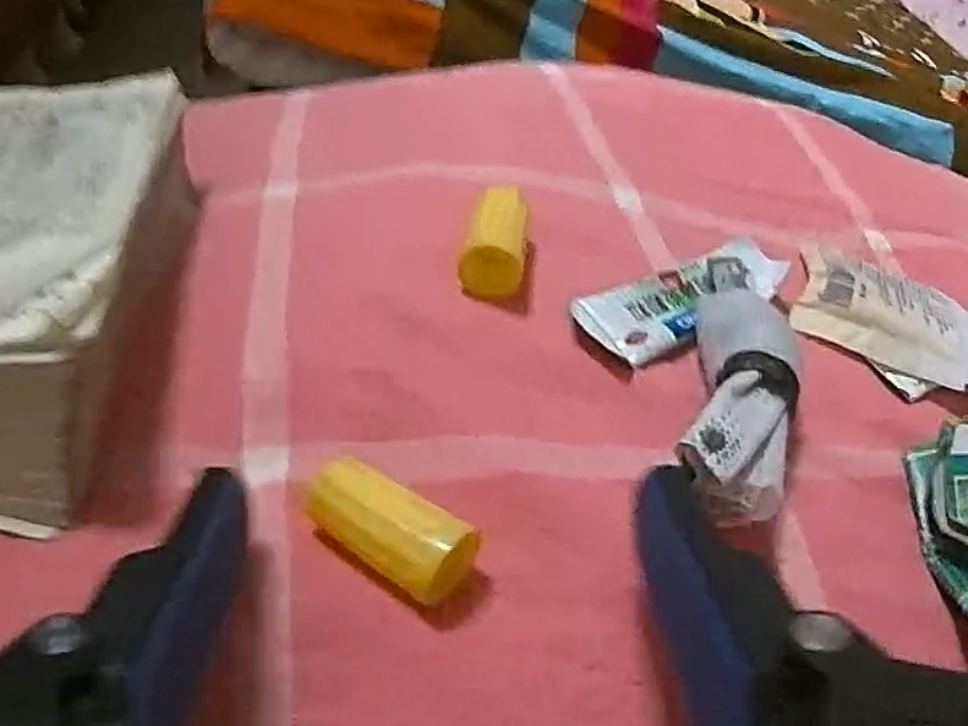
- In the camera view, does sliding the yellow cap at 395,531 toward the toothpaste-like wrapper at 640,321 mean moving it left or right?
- right
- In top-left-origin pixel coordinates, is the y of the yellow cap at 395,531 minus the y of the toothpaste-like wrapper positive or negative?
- positive
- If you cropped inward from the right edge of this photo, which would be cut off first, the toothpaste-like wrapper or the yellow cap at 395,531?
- the toothpaste-like wrapper
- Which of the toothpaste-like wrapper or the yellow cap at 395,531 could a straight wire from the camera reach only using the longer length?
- the toothpaste-like wrapper
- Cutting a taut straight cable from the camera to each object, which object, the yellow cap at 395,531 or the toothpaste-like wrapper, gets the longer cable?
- the toothpaste-like wrapper
